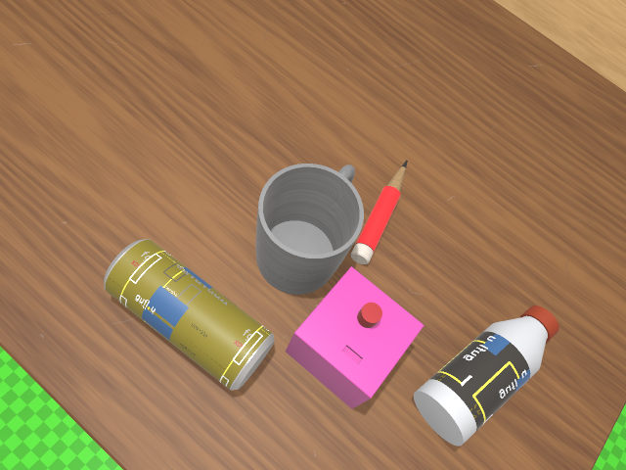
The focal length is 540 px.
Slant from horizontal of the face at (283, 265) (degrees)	88
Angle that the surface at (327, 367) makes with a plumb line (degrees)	1
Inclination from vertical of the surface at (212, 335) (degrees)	74
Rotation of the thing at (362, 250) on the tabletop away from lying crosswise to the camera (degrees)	64
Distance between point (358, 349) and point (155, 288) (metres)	0.16
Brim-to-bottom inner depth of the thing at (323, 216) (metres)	0.09
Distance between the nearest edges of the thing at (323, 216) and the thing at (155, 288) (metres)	0.04
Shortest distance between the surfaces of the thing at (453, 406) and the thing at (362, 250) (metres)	0.11
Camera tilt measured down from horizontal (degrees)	64
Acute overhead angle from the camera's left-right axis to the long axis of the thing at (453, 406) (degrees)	38
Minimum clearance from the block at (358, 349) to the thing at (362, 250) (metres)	0.03
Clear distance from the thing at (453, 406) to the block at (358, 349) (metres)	0.03
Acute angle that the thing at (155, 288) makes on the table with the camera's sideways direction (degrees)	36
